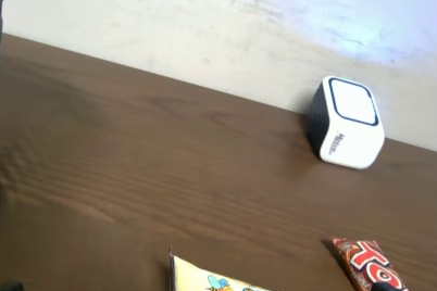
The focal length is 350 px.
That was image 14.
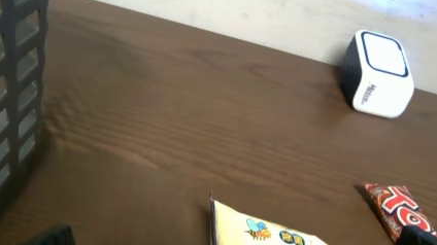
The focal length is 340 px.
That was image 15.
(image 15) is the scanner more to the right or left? right
